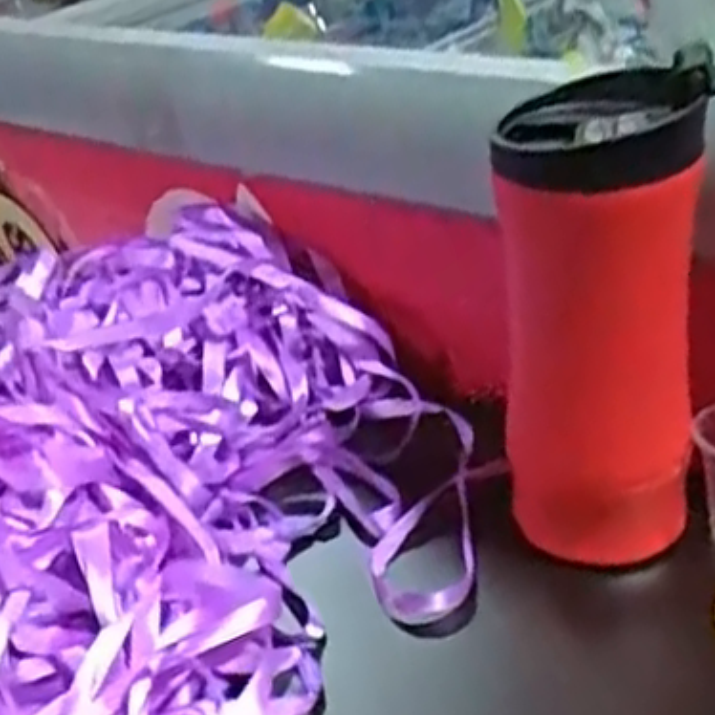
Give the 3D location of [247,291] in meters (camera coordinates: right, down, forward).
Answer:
(-0.063, -0.038, 0.635)

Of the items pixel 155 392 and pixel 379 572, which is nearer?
pixel 379 572

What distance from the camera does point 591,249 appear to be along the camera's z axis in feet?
1.378

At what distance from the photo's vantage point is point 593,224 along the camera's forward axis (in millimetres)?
415

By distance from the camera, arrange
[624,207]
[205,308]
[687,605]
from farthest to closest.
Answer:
[205,308], [687,605], [624,207]

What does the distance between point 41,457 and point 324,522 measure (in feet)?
0.450

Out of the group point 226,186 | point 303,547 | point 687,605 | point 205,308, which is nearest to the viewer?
point 687,605

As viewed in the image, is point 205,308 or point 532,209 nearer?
point 532,209

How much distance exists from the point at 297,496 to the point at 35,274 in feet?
0.796

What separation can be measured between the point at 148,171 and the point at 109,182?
6.7 cm

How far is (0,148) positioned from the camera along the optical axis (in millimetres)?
898

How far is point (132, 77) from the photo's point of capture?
3.425 feet

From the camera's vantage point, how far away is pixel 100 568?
1.490 ft

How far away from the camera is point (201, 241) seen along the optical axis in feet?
2.231

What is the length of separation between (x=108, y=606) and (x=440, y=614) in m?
0.139

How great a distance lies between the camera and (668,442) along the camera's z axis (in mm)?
471

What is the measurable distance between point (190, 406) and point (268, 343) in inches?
2.54

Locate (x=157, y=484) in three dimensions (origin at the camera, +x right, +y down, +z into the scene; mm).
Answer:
(-95, 61, 527)

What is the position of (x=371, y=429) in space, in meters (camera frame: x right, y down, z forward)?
(0.007, 0.038, 0.588)

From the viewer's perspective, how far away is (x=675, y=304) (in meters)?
0.449

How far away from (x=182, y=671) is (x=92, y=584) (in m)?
0.056

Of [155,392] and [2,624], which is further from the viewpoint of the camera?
[155,392]

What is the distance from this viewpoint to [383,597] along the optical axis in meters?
0.484
